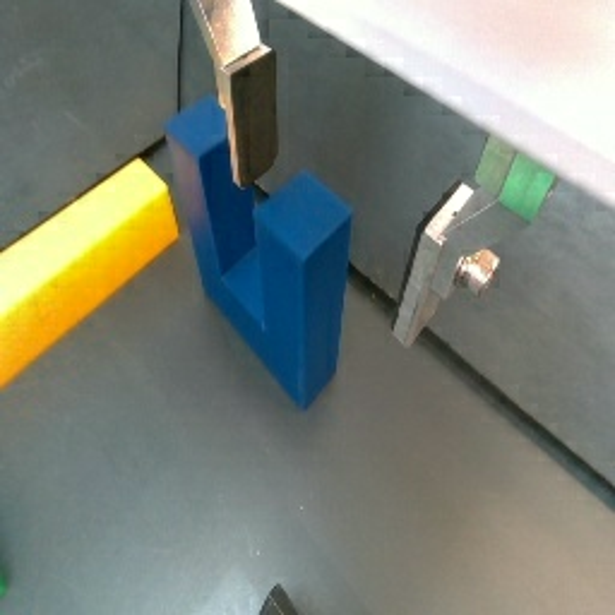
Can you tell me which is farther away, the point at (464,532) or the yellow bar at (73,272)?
yellow bar at (73,272)
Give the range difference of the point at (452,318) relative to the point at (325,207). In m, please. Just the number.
0.075
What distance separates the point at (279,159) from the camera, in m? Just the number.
0.300
